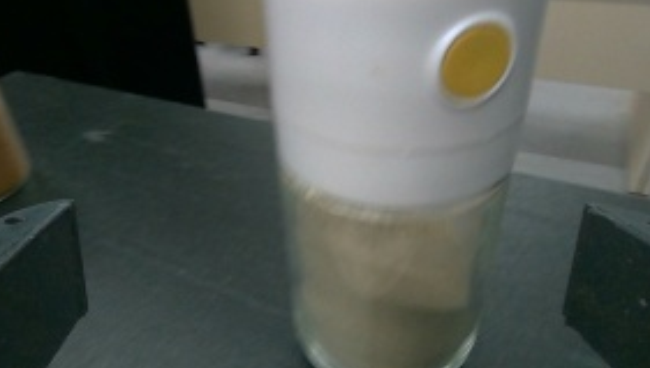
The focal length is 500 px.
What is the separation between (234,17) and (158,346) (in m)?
1.692

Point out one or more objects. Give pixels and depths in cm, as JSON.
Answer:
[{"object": "white-capped jar", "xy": [401, 146], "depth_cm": 13.4}]

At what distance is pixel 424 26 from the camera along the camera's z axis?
115mm

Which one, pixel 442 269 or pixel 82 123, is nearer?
pixel 442 269

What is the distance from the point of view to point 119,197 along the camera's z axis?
0.296 meters

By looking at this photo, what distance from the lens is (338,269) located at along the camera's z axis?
6.38 inches

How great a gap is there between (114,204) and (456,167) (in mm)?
221

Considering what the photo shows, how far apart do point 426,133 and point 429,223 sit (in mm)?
29

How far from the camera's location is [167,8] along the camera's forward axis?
41.82 inches

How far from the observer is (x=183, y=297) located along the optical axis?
0.235 m

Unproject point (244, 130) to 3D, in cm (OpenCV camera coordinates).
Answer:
(-5.9, -3.9, 36.0)

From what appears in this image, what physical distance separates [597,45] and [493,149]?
4.911 feet

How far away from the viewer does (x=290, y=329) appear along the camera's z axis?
222 millimetres

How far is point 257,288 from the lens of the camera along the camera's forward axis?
240 mm

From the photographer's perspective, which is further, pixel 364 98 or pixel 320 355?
pixel 320 355

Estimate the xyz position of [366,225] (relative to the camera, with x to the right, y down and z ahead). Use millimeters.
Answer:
(12, 12, 149)

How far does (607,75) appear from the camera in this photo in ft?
4.778

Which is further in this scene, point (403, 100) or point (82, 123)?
point (82, 123)
